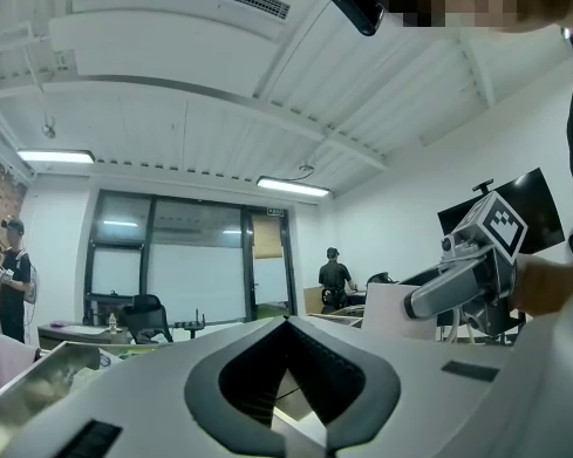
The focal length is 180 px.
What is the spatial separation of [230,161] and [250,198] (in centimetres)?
96.5

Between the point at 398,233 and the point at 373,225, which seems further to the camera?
the point at 373,225

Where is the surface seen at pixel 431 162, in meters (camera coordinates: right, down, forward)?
(2.159, -1.002, 2.091)

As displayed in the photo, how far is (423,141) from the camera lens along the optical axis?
2.16m

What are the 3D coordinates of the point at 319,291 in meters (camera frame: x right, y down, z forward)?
(0.657, 1.252, 3.406)

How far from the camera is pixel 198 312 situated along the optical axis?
248.7 cm

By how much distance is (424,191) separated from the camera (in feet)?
7.25

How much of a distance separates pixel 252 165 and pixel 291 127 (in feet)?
3.68

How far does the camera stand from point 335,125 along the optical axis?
6.607 feet

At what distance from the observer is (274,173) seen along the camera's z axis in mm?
3016

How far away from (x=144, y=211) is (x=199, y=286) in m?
1.54

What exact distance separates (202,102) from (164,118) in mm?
662

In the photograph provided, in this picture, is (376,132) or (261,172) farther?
(261,172)

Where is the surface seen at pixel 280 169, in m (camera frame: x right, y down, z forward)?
(-0.100, -1.009, 2.885)

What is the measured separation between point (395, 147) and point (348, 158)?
0.81 m

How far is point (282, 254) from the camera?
354.1cm

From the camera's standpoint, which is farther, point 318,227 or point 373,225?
point 318,227

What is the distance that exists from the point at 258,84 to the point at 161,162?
185.6 cm

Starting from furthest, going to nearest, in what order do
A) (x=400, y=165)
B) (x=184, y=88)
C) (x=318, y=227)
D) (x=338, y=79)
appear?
(x=318, y=227) > (x=400, y=165) > (x=338, y=79) > (x=184, y=88)

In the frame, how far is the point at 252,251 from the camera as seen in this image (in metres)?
3.23

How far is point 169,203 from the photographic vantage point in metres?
2.72

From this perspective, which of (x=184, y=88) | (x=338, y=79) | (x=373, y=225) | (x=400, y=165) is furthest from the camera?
(x=373, y=225)

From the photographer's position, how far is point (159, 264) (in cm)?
240.3
